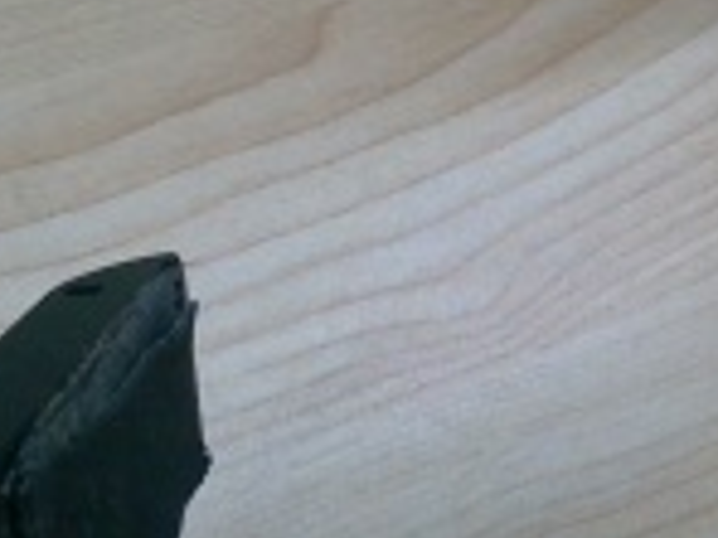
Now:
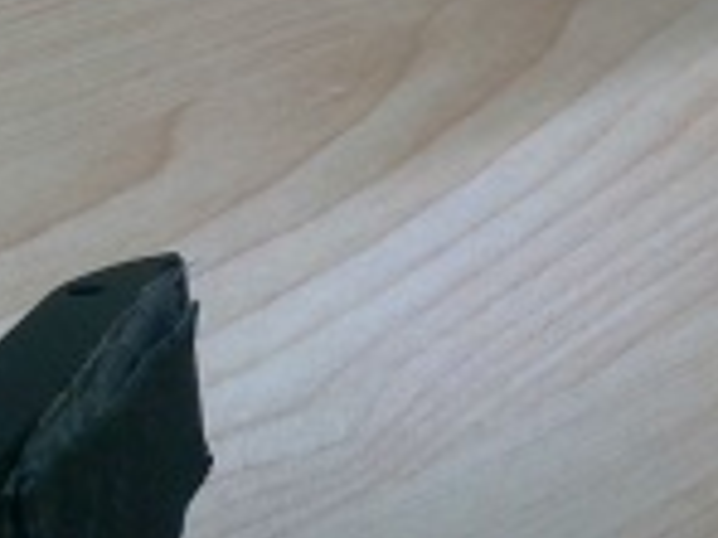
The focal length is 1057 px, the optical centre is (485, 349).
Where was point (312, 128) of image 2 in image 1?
[454, 36]
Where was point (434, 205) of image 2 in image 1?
[567, 114]
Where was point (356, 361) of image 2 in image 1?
[496, 242]
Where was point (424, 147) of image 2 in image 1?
[558, 62]
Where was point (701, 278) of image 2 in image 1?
out of view
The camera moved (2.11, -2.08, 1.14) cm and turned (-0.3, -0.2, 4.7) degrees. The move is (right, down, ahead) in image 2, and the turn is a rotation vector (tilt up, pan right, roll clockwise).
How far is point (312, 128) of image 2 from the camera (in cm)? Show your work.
In image 1: (454, 36)
Lens distortion: small
Without the rotation = (454, 36) rotated by (0.3, 0.2, -4.7) degrees = (432, 33)
Parallax in x = 432 − 312 = 120 px
Pixels from centre = 432 − 485 = -53 px
Depth = (focal length × move right − pixels from centre × move ahead) ÷ parallax = (1057 × 2.11 − (-53) × 1.14) ÷ 120 = (2230.27 − (-60.42)) ÷ 120 = 2290.69 ÷ 120 = 19.1 cm
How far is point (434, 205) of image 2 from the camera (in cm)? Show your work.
In image 1: (567, 114)
Lens distortion: small
Without the rotation = (567, 114) rotated by (0.3, 0.2, -4.7) degrees = (551, 102)
Parallax in x = 551 − 434 = 117 px
Pixels from centre = 551 − 485 = 66 px
Depth = (focal length × move right − pixels from centre × move ahead) ÷ parallax = (1057 × 2.11 − 66 × 1.14) ÷ 117 = (2230.27 − 75.24) ÷ 117 = 2155.03 ÷ 117 = 18.4 cm
